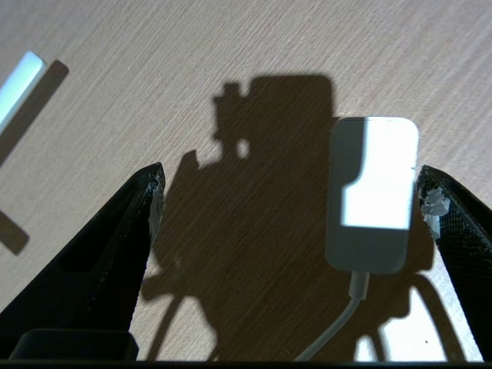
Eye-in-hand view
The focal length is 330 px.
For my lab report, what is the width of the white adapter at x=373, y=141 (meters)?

0.027 meters wide.

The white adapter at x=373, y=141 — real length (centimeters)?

It measures roughly 5.4 centimeters.

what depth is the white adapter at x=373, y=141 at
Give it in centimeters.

That's 10.9 centimeters.

